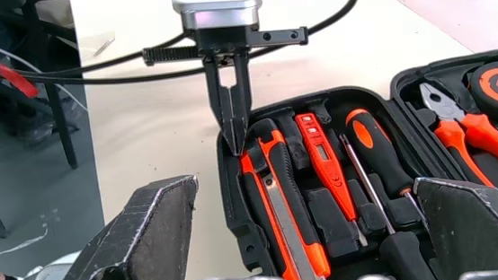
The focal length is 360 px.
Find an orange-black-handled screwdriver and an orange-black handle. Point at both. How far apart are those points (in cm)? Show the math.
Orange-black-handled screwdriver: pixel (370, 140), depth ≈ 26.7 cm
Orange-black handle: pixel (326, 165), depth ≈ 25.9 cm
Offset across the image ≈ 3.9 cm
Depth offset = 26.7 − 25.9 = 0.8 cm
Distance = √(offset across the image² + depth offset²) = √(3.9² + 0.8²) = 4.0 cm
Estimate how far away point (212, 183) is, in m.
0.291
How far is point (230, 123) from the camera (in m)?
0.266
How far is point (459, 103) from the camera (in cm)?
29.0
